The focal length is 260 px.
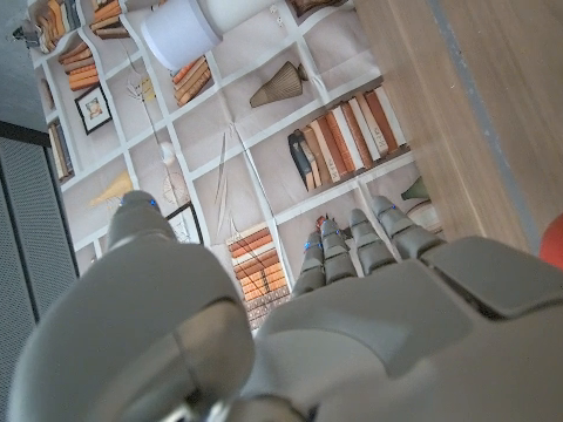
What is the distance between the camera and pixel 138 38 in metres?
0.71

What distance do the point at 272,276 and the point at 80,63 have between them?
0.77 meters

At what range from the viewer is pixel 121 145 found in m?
0.71

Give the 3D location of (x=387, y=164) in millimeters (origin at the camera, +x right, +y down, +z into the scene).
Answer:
(206, -82, 485)

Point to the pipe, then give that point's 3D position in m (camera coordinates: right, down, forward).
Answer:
(191, 28), at (-0.057, -0.109, 0.180)

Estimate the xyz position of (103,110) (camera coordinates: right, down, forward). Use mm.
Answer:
(-459, -240, 743)

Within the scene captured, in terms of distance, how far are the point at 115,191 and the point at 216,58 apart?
1.288ft

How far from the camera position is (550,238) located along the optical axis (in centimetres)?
11.5

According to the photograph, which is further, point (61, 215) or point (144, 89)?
point (61, 215)

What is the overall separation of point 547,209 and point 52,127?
1.06 meters

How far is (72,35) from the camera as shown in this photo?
814 mm

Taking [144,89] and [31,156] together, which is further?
[31,156]

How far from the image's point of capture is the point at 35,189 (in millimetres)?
1313

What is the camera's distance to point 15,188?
1255mm

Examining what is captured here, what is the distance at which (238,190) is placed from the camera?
0.58m

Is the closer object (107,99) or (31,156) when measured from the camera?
(107,99)

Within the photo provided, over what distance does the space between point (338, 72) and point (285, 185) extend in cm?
23.8

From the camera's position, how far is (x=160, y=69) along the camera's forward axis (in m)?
0.69
